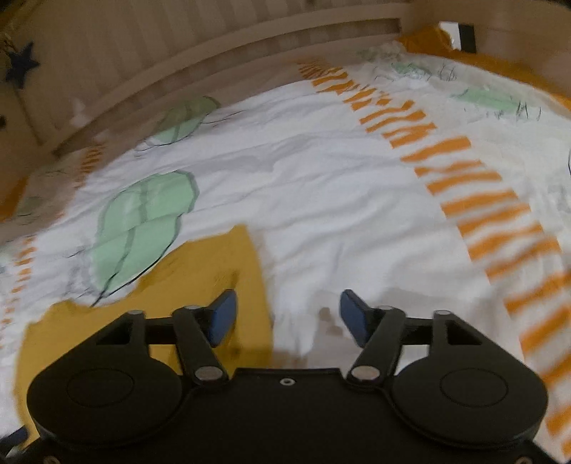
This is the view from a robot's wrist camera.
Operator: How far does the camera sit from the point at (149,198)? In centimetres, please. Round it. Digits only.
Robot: 39
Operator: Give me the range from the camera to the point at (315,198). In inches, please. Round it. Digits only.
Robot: 11
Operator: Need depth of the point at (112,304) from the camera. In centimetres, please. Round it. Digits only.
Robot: 26
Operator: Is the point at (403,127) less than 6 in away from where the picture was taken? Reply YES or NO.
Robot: NO
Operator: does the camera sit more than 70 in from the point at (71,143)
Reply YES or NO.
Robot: NO
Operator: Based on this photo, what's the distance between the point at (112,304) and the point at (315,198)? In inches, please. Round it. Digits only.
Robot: 11
